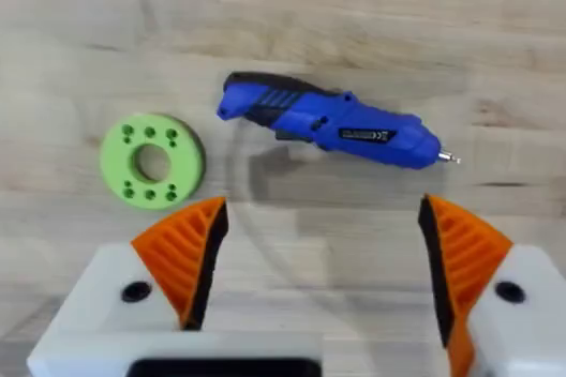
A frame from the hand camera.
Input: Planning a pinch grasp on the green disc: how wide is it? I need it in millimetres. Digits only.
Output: 91
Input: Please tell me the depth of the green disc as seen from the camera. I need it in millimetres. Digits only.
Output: 357
